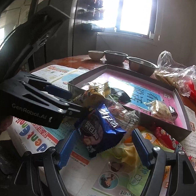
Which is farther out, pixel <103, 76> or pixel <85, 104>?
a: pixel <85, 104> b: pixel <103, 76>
b
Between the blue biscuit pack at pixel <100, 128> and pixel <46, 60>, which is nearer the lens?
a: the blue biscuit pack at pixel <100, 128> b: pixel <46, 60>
a
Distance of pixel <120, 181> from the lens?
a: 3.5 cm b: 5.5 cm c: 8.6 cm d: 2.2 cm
c
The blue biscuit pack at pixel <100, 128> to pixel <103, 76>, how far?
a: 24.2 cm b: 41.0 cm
a
